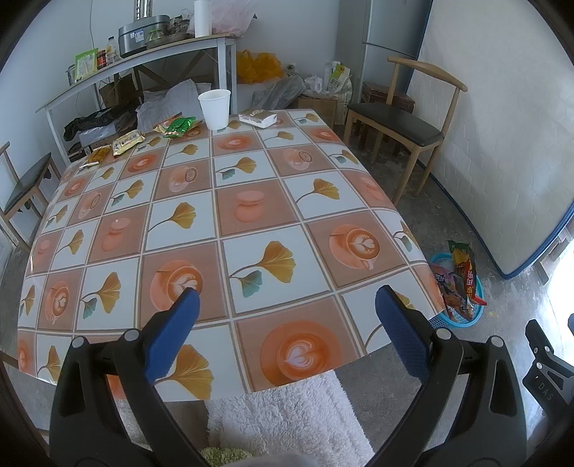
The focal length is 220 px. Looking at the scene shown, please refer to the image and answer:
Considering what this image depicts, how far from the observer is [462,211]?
1.028 metres

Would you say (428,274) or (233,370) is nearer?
(233,370)

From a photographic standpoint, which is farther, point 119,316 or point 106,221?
point 106,221

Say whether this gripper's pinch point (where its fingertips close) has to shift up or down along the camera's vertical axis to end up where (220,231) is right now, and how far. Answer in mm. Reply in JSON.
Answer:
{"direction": "up", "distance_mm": 32}

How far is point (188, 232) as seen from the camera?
0.247 meters

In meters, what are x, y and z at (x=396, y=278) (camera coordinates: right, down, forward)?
(0.117, 0.054, 0.215)

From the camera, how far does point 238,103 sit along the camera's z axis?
1.397 metres

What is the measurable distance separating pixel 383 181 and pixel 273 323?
1.194m

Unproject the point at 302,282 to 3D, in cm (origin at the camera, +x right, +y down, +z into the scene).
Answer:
(1.3, 5.3, 21.1)

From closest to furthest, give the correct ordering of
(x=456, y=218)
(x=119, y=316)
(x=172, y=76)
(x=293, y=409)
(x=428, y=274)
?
(x=293, y=409) < (x=119, y=316) < (x=428, y=274) < (x=456, y=218) < (x=172, y=76)

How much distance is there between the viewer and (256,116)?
17.60 inches

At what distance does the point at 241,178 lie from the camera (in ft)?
1.063

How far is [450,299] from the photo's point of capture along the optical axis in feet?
1.519

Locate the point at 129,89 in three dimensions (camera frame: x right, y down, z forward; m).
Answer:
(-1.431, -1.251, 1.283)

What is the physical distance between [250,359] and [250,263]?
0.323 feet

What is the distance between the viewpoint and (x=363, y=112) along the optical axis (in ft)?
2.699

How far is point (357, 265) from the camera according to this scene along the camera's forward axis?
0.742ft

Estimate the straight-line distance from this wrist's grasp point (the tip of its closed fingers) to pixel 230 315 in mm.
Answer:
87

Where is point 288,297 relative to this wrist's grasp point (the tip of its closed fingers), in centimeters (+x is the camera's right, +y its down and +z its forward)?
(0.0, 3.0, 6.9)

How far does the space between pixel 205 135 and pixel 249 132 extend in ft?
0.325

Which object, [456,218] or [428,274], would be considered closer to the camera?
[428,274]

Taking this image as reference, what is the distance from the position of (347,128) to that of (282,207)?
0.851 m

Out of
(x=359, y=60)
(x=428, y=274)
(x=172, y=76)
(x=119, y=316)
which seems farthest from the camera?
(x=172, y=76)

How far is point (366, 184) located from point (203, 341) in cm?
31.4

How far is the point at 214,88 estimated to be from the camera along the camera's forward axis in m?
1.275

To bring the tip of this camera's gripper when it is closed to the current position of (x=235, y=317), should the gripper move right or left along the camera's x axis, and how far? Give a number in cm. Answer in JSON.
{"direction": "left", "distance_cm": 4.8}

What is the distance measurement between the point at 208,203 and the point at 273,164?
132 mm
